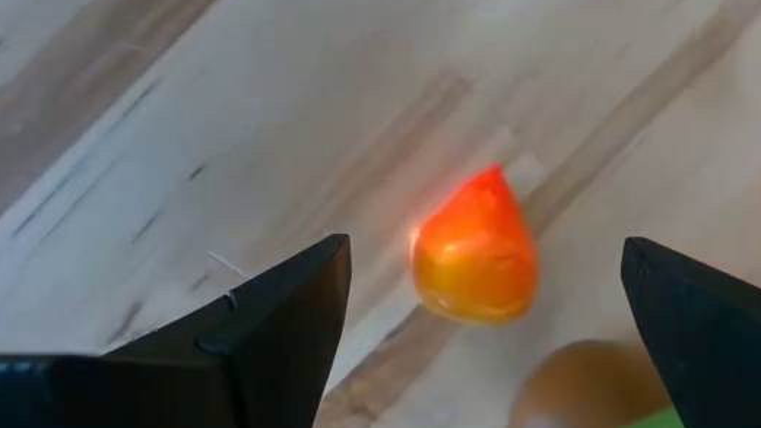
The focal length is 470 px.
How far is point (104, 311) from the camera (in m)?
0.11
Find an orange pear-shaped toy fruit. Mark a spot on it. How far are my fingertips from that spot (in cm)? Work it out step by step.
Where the fingertips would meet: at (484, 260), depth ≈ 11.0 cm
Orange pear-shaped toy fruit: at (475, 268), depth ≈ 10.1 cm
Ahead = object depth − fingertip depth = 10.1 − 11.0 = -0.9 cm
Right of the fingertips ≈ -0.3 cm
Down from the fingertips ≈ 0.0 cm
Total distance = √(ahead² + right² + down²) = √((-0.9)² + (-0.3)² + 0.0²) = 0.9 cm
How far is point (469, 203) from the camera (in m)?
0.11
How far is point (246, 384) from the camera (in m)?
0.06
